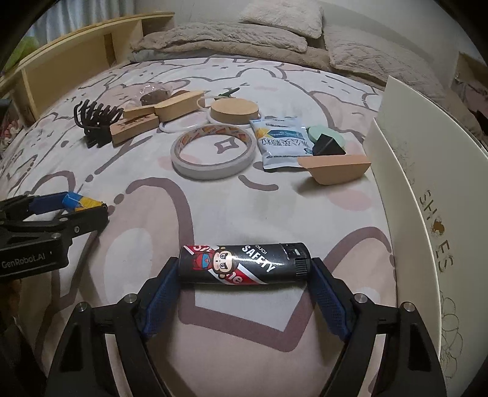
If a robot cleared objects in order of distance from the camera, nearest first, would the round wooden disc be cleared before the black lighter?
1: yes
2: no

2

Would the sachet located at (282, 142) need a longer hook than the black lighter to pull it in to the camera?
1: yes
2: no

1

